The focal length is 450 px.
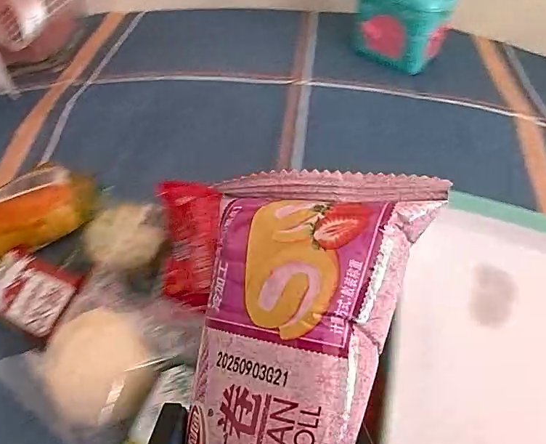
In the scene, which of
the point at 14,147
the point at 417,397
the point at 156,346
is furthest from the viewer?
the point at 14,147

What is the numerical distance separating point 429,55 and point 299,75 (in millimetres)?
131

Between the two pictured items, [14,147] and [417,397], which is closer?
[417,397]

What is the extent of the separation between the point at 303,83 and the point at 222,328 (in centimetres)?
32.1

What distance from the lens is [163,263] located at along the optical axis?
0.255m

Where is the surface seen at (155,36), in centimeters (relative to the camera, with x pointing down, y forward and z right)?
(-20.4, 44.2, -12.2)

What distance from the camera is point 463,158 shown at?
33.4 centimetres

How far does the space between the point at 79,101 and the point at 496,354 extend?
15.17 inches

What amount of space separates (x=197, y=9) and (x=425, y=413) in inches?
18.84

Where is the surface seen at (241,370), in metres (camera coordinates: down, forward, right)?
(0.033, 0.094, -0.007)

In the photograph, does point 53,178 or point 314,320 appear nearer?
point 314,320

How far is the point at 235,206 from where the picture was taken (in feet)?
0.379

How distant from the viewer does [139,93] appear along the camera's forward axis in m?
0.373

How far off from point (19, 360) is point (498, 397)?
0.262 meters

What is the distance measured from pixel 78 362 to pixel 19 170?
0.680 ft

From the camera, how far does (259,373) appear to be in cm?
9.3

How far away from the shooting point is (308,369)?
9.0 cm

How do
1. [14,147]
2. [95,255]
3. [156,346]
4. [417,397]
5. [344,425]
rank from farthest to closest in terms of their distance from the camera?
[14,147], [95,255], [417,397], [156,346], [344,425]

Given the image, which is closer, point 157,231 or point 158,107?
point 157,231

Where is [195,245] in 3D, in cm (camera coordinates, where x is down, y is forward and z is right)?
(1.1, 22.4, -3.9)

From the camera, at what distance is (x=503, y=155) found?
1.116ft

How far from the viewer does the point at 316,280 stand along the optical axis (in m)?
0.097

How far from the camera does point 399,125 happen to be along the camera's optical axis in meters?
0.352
